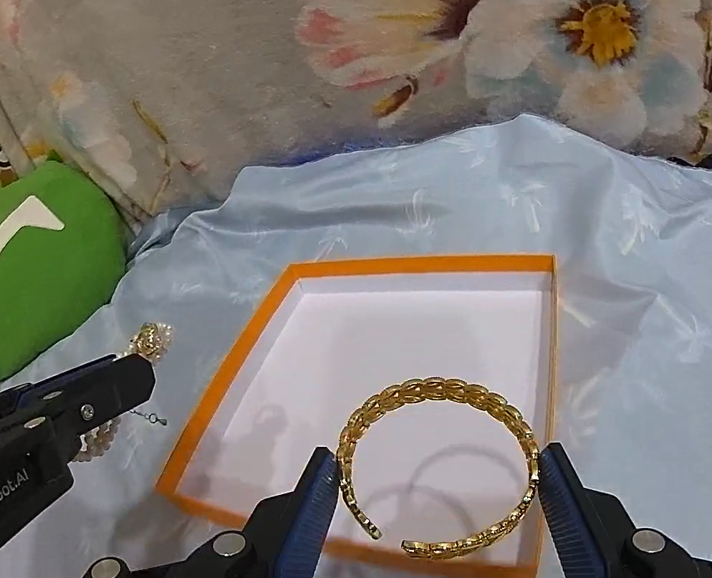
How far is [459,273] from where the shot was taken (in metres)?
0.31

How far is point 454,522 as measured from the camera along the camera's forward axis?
188 mm

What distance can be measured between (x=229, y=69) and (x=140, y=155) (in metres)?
0.19

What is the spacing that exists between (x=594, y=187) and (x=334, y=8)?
26.7cm

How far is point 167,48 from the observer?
0.39m

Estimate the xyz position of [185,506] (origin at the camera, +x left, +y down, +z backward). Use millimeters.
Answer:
(105, 120, -222)

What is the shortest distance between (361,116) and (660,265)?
1.001ft

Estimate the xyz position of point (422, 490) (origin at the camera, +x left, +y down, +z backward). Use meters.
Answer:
(-0.032, 0.102, -0.206)

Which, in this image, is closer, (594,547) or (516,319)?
(594,547)

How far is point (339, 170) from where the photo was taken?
0.41 m

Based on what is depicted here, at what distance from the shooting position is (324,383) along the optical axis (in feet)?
0.94

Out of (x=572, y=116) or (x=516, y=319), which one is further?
(x=572, y=116)

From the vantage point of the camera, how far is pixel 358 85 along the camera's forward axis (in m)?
0.40

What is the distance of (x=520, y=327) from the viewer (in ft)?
0.89

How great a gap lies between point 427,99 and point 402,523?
0.35 m

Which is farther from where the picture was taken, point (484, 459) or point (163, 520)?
point (163, 520)

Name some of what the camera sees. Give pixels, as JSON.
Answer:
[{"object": "gold cuff bangle", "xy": [438, 392]}]

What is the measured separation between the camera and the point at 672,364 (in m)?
0.21
